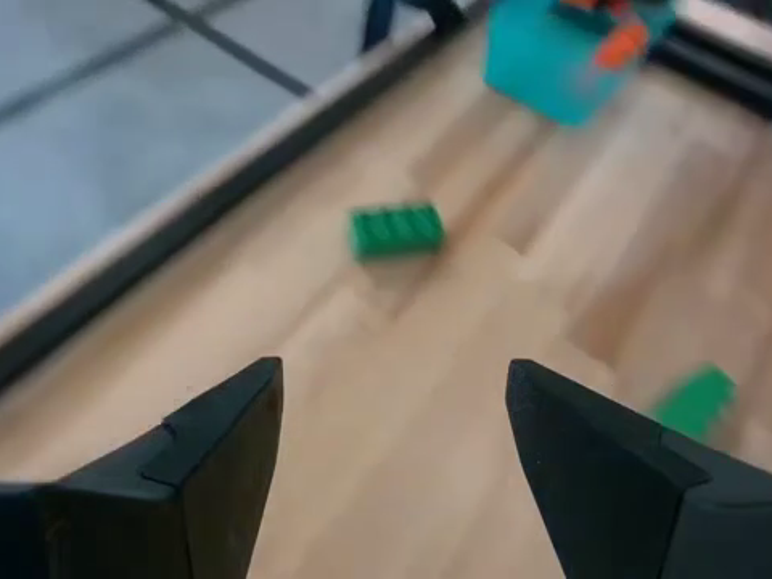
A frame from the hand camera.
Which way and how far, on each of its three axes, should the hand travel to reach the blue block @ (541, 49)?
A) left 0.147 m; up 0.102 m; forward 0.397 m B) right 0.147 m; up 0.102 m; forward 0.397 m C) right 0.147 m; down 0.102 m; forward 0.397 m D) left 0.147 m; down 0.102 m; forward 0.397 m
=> B) right 0.147 m; up 0.102 m; forward 0.397 m
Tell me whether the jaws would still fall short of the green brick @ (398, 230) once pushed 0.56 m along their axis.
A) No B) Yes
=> A) No
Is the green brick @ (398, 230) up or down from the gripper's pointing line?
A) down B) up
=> A) down
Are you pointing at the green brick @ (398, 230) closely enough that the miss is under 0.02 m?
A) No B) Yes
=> A) No
